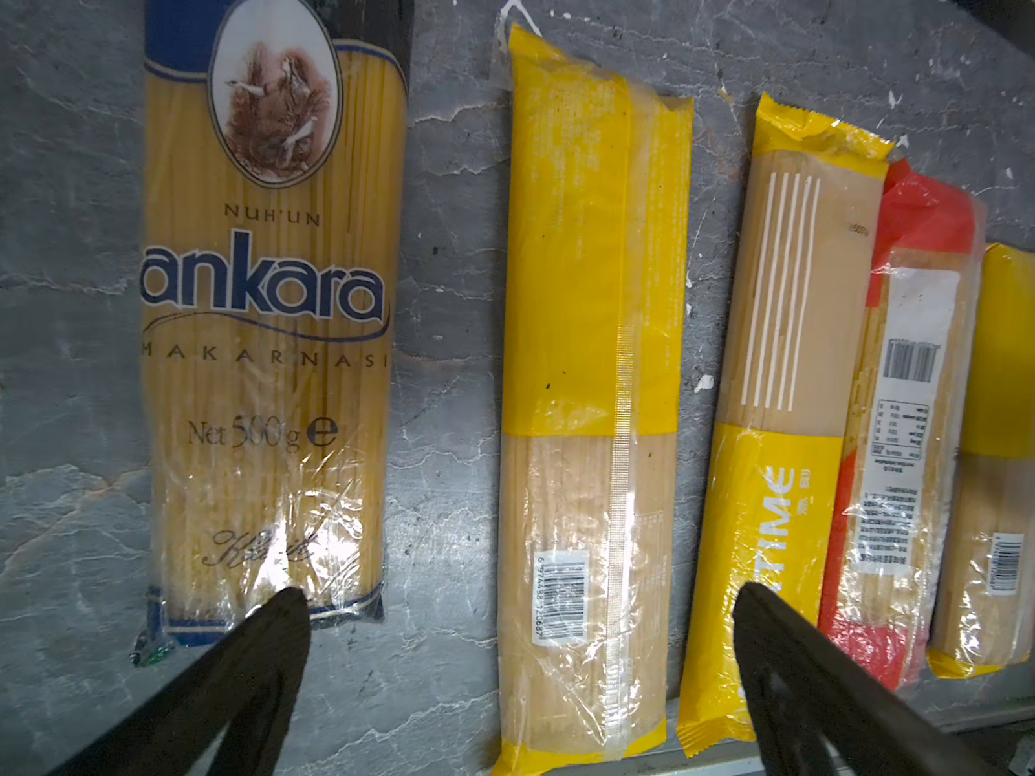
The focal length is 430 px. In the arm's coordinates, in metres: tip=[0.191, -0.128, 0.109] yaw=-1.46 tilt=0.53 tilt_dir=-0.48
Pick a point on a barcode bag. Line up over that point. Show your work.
Barcode bag: at (1026, 308)
Spot straight below the gripper: (446, 486)
Offset right in the image ≈ 0.371 m
Offset up in the image ≈ 0.080 m
Image right, in the arm's axes = (cos(yaw), sin(yaw)) = (cos(-1.46), sin(-1.46)) = (0.111, -0.994)
Image up, in the arm's axes = (-sin(yaw), cos(yaw)) = (0.994, 0.111)
Move = offset right × image right + offset up × image up = 0.371 × (0.111, -0.994) + 0.080 × (0.994, 0.111) = (0.121, -0.360) m
Goal = tip + move = (0.191, -0.128) + (0.121, -0.360) = (0.312, -0.488) m
Length of the move = √(0.121² + (-0.360)²) = 0.380 m
Lined up already (within 0.02 m)? 0.380 ≥ 0.02, so no
